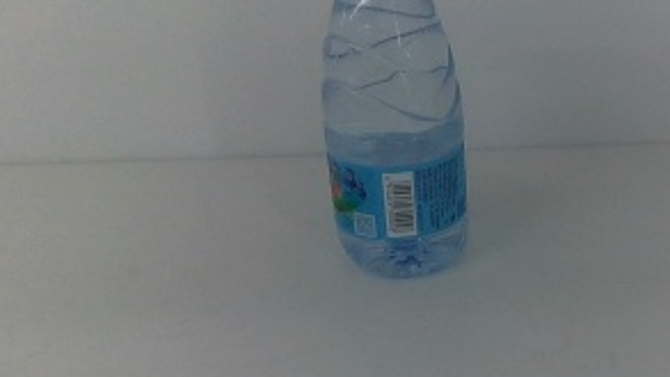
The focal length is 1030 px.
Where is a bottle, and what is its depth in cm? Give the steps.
Pixel: (392, 94)
Edges: (322, 98), (457, 89)
Span in pixels = sqrt((457 - 322)**2 + (98 - 89)**2) = 135 px
Actual span ~ 6.2 cm
Distance from the camera = focal length * actual span / span in pixels = 1030 * 6.2 / 135 = 47.3 cm
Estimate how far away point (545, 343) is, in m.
0.453
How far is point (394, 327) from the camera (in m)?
0.468
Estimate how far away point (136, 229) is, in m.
0.562
